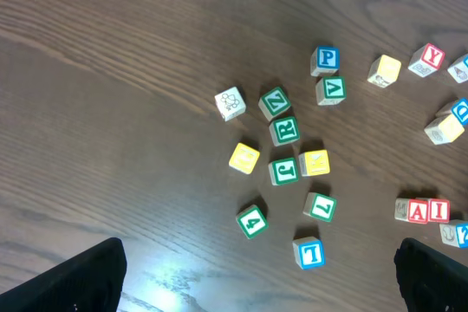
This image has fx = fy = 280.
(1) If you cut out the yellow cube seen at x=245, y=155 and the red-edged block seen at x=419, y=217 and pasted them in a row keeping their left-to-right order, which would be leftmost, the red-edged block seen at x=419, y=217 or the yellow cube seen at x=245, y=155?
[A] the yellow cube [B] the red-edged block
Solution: A
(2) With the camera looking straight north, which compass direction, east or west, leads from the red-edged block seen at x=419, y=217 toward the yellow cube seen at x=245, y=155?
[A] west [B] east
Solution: A
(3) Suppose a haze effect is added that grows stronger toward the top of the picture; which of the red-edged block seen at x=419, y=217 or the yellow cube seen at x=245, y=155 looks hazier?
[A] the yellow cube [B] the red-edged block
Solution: A
